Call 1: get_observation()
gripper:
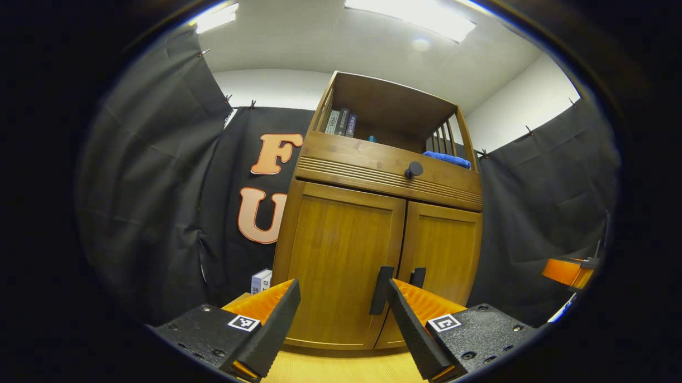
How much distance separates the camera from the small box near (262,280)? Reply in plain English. Approximately 46.3 centimetres.
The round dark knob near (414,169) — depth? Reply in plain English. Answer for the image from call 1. Roughly 38.7 centimetres.
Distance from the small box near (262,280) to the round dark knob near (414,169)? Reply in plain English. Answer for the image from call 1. Close to 57.3 centimetres.
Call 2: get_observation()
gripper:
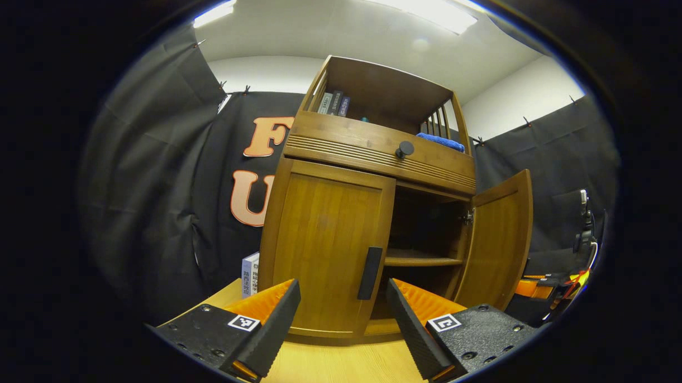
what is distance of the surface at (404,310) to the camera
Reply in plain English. Maybe 8.7 centimetres.
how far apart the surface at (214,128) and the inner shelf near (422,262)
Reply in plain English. It's about 121.0 centimetres.
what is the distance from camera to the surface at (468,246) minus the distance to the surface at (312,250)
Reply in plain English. Around 6.2 centimetres deeper.
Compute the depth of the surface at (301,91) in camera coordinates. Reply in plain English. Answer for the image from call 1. 178.0 centimetres from the camera.
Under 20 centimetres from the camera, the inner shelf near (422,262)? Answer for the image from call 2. no
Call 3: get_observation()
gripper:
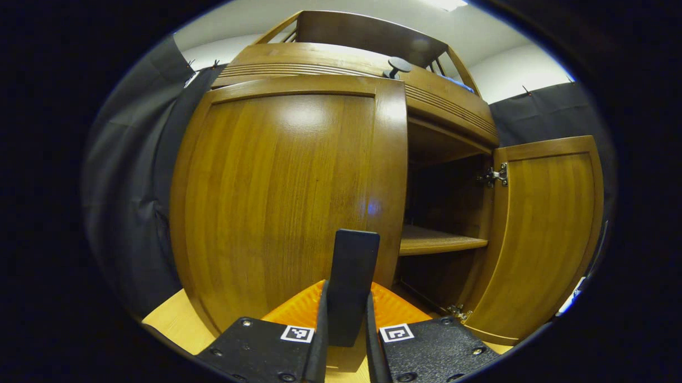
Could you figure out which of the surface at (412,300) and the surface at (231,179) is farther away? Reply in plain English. The surface at (412,300), I'd say.
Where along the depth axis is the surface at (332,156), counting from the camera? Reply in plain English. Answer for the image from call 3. 16.7 centimetres from the camera.
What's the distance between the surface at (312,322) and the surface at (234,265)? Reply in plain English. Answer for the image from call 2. I'd say 69.6 centimetres.
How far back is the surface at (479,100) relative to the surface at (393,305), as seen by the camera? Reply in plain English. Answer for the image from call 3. That's about 17.7 centimetres.
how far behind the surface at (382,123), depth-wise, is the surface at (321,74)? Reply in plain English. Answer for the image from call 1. Just about 103.4 centimetres.
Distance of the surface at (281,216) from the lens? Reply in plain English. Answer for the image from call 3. It's 16.0 centimetres away.
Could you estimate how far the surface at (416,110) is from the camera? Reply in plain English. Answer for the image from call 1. Maybe 73.3 centimetres.
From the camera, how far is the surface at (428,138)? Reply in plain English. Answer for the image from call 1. The surface at (428,138) sits about 90.4 centimetres away.
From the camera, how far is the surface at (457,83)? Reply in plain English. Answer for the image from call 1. Approximately 155.6 centimetres.
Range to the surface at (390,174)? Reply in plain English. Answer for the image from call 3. Estimated at 15.9 centimetres.
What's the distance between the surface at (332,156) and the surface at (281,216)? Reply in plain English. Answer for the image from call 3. Somewhere around 8.1 centimetres.
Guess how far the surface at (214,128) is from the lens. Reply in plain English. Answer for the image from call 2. Looks like 80.1 centimetres.
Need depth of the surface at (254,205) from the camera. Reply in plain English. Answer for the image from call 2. Looks like 82.9 centimetres.
